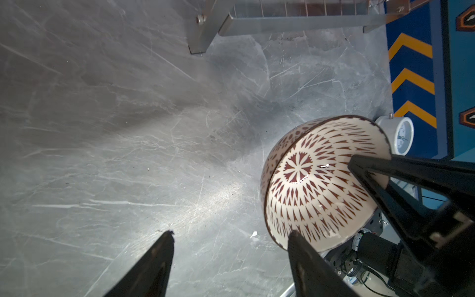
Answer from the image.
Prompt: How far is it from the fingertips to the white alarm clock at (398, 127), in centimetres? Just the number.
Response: 43.0

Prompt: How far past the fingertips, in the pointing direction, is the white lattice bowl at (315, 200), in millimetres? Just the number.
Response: 70

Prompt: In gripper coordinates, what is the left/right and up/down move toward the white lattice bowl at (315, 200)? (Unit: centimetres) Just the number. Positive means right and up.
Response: [8.8, -3.9]

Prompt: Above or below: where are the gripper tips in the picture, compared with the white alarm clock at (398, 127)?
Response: below

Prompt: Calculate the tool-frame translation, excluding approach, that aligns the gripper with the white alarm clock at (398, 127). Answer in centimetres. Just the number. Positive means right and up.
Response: [34.2, -3.4]

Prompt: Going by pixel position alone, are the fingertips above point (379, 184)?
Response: no

